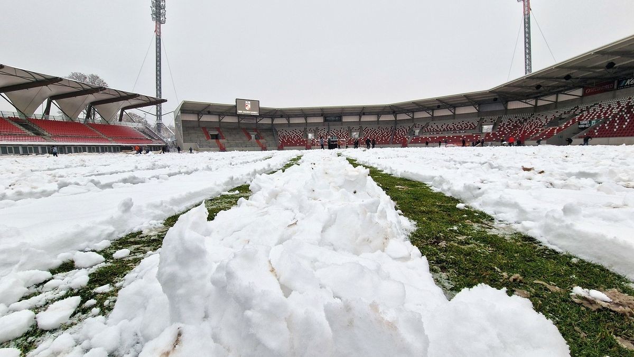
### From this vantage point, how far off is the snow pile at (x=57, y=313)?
122 cm

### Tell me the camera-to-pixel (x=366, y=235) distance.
133 cm

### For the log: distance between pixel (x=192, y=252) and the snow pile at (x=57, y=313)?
57 cm

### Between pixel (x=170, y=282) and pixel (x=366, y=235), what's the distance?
79 cm

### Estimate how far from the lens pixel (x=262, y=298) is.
114 cm

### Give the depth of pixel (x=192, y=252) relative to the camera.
121 cm

